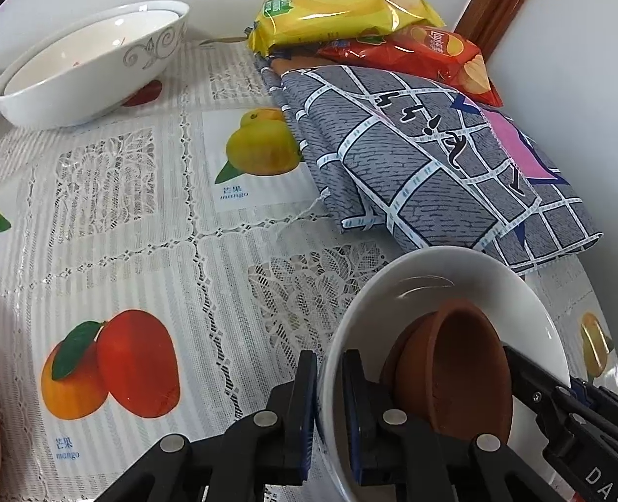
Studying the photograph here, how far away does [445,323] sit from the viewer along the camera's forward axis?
0.351 feet

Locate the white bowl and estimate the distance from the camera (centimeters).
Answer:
[458,281], 12.4 centimeters

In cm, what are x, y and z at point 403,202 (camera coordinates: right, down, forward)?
(4.4, -2.4, 13.8)

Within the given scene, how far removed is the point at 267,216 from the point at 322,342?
0.078 m

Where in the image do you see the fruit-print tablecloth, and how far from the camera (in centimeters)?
(104, 246), 14.4 centimeters

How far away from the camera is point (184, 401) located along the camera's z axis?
11.6 centimetres

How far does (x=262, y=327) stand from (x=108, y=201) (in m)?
0.126

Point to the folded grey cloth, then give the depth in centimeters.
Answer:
[414,168], 13.6 centimeters

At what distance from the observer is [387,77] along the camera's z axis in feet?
0.683

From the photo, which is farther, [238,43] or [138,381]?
[238,43]

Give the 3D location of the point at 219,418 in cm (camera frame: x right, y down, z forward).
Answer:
(-4.1, 7.3, 11.6)

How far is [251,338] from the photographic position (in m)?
0.137

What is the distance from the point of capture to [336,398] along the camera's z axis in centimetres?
8.3

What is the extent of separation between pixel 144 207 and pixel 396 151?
0.471ft

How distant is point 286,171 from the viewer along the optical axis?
19.7 centimetres

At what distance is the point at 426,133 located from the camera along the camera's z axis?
199 mm

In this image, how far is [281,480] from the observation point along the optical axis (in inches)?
2.30

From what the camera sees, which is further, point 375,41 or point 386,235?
point 375,41

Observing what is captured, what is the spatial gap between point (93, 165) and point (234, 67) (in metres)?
0.170

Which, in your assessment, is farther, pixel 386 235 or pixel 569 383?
pixel 386 235
